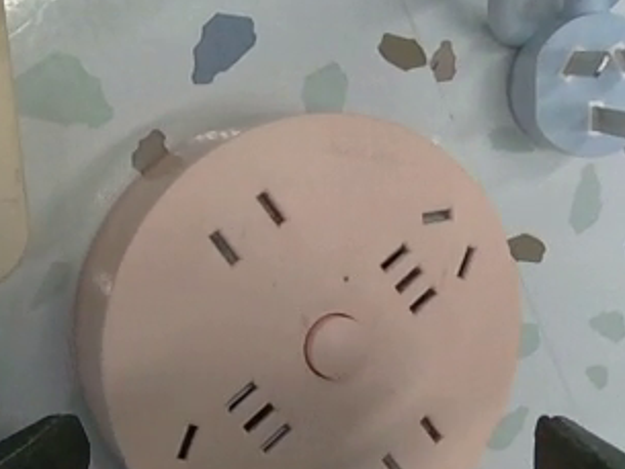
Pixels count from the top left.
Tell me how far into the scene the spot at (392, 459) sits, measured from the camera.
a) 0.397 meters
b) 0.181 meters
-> b)
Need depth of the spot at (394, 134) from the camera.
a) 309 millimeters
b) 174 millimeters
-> b)
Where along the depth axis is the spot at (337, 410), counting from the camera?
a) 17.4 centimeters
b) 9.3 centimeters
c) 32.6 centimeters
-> a)
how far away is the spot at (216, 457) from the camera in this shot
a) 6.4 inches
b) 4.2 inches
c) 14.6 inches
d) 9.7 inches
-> a)
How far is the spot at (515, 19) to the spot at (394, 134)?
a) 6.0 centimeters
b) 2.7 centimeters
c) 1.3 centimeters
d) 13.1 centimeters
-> a)
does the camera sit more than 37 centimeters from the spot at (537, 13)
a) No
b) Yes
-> a)
